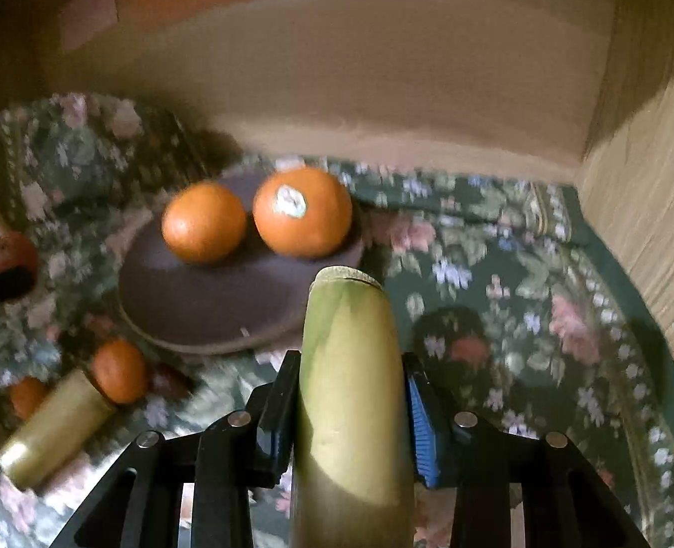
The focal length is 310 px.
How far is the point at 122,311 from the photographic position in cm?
17.2

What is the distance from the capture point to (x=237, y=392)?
0.15 meters

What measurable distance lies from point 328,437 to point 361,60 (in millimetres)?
302

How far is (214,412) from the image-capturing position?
5.67 inches

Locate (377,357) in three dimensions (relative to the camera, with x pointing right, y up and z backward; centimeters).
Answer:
(1.3, -2.6, -9.5)

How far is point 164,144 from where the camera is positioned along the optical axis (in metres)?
0.29

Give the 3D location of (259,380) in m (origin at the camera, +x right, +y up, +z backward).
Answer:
(-0.043, -0.058, -0.159)

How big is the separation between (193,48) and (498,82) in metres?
0.32

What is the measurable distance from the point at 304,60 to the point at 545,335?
0.32m

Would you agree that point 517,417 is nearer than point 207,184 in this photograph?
Yes

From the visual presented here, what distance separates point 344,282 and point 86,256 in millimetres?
297

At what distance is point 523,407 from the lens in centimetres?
13.6

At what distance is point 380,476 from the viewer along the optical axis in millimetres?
68

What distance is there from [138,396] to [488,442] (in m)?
0.17

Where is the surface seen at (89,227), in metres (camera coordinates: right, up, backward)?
(-0.288, 0.057, -0.271)

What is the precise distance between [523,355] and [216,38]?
0.40 meters

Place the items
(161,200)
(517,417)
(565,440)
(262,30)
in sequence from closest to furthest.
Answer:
1. (565,440)
2. (517,417)
3. (262,30)
4. (161,200)

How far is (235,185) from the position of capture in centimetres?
27.6

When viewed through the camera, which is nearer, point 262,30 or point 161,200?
point 262,30

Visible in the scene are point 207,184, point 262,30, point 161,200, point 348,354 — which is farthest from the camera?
point 161,200

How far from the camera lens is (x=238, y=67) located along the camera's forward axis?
267mm

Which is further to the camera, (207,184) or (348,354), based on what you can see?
(207,184)

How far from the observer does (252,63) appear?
26.2 cm
